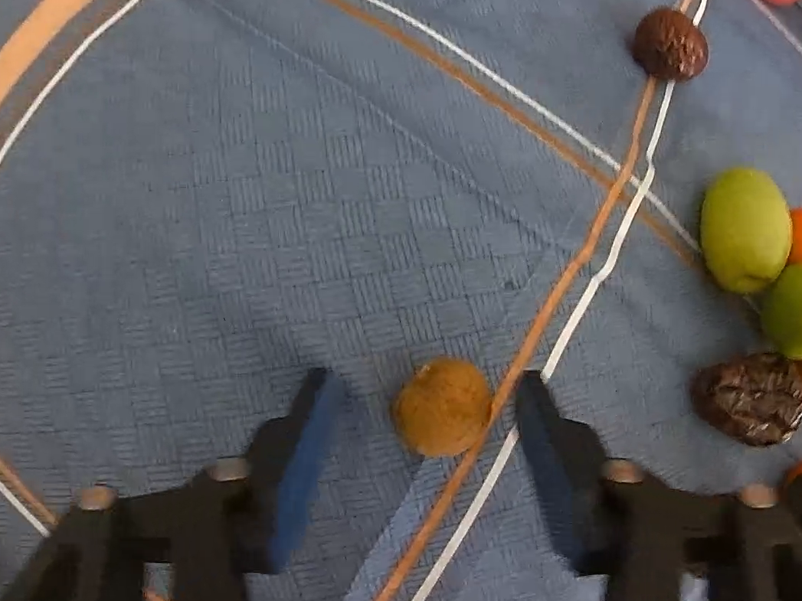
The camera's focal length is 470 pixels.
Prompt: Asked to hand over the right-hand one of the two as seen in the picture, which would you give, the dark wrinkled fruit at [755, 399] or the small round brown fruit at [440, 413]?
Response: the dark wrinkled fruit

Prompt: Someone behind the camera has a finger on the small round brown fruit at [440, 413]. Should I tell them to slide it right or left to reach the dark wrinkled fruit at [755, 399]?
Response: right

